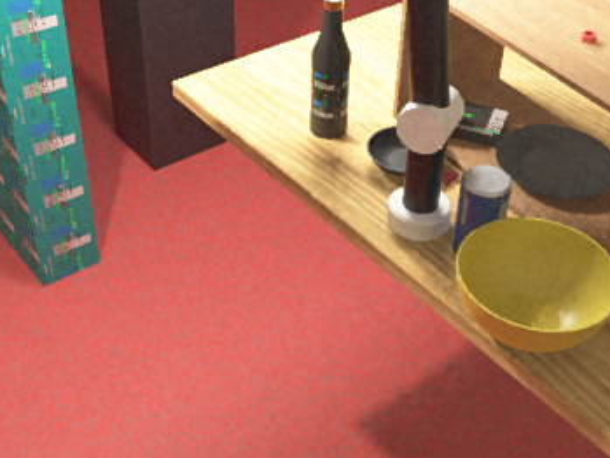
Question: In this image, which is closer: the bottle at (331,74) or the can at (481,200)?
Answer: the can

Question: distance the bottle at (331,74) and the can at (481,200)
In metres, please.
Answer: 0.3 meters

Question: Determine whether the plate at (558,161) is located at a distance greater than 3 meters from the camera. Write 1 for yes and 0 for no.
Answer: 0

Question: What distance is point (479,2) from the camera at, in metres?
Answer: 1.3 meters

